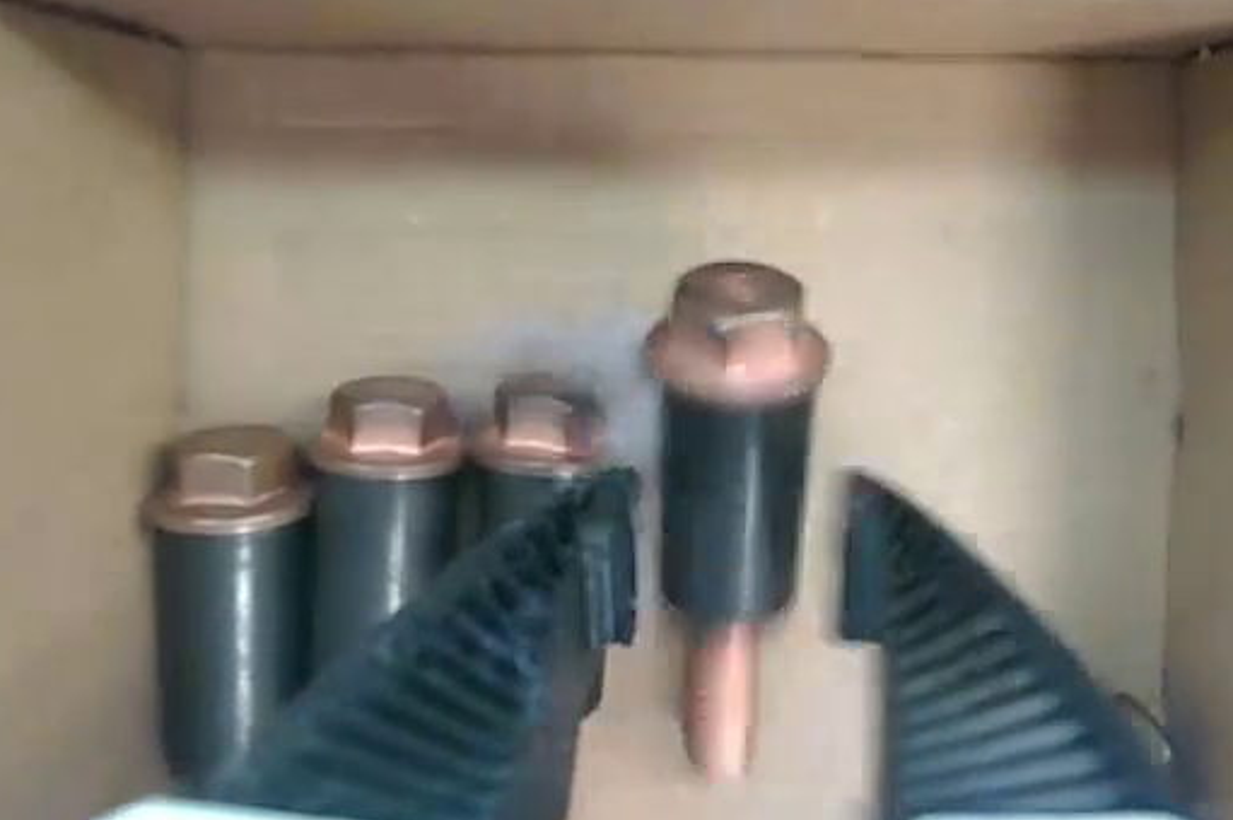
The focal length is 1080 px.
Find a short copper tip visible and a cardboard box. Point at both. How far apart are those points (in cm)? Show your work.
Short copper tip visible: at (394, 428), depth ≈ 13.6 cm
Cardboard box: at (1123, 235), depth ≈ 15.9 cm
Gap across the image ≈ 10.2 cm
Depth gap = 15.9 − 13.6 = 2.3 cm
Straight-line distance = √(gap across the image² + depth gap²) = √(10.2² + 2.3²) = 10.5 cm
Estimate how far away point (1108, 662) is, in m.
0.165
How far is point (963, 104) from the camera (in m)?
0.155
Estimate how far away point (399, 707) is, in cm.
8.7
